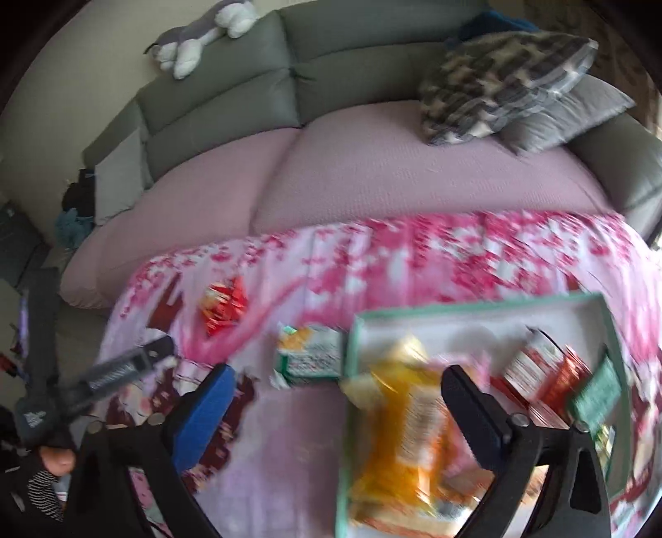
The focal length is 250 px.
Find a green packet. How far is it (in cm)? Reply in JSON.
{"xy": [313, 355], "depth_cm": 22.8}
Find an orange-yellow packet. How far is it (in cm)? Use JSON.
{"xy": [408, 421], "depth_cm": 12.9}
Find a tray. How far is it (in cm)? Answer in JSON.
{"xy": [467, 311], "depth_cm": 21.8}
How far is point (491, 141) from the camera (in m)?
0.353
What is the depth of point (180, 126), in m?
0.742
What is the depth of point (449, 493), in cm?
13.1
